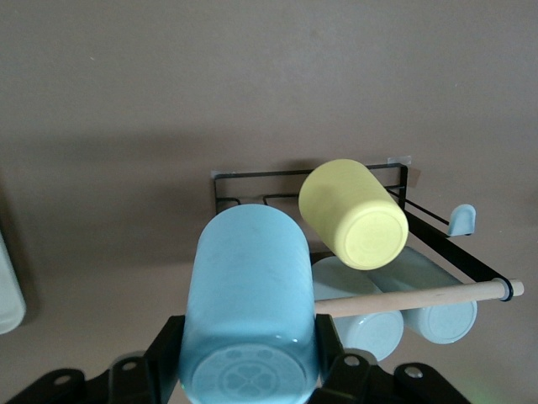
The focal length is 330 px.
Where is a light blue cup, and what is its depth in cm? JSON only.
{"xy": [249, 342], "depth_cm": 11.2}
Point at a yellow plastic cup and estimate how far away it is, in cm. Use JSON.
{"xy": [351, 212], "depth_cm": 23.0}
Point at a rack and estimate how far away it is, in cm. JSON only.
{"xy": [490, 285], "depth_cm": 25.9}
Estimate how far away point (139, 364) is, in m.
0.11
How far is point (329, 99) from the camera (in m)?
0.36
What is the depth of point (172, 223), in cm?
37.9
